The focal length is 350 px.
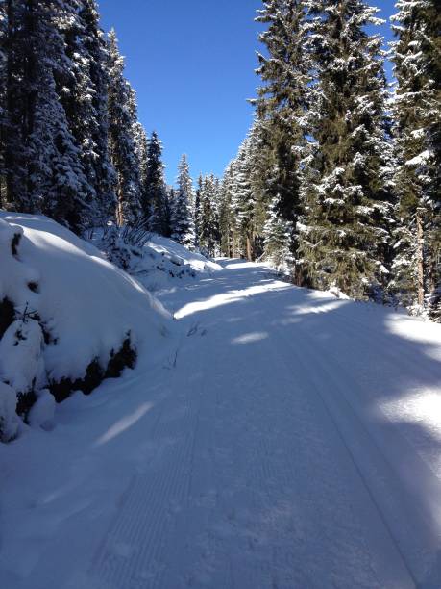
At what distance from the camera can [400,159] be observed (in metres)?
15.4

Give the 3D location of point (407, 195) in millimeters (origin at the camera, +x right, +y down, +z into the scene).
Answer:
(7424, -3902, 13742)

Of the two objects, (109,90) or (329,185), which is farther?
(109,90)

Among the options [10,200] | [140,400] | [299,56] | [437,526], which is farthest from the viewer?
[299,56]

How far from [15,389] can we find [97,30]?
78.1ft

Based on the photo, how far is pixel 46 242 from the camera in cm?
509

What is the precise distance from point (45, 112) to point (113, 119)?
1613 cm

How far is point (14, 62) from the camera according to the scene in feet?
39.5

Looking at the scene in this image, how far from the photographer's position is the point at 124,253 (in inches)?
508

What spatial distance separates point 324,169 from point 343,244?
3134mm

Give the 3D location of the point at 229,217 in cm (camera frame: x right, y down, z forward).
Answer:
(125, -1106, 5022)

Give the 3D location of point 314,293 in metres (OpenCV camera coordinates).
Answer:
(3.23, -0.05, 11.90)

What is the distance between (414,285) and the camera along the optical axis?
15.1m

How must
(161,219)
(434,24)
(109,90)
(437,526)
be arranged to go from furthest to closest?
(161,219) > (109,90) > (434,24) > (437,526)

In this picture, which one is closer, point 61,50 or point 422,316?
point 422,316

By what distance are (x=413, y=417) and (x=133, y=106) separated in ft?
130

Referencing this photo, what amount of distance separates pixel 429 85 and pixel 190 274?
42.7ft

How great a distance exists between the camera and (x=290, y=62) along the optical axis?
1634cm

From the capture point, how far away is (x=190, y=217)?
137 ft

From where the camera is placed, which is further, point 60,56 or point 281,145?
point 281,145

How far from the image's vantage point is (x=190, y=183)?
5738 cm

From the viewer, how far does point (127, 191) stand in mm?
28219

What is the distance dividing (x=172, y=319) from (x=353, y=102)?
10715 mm
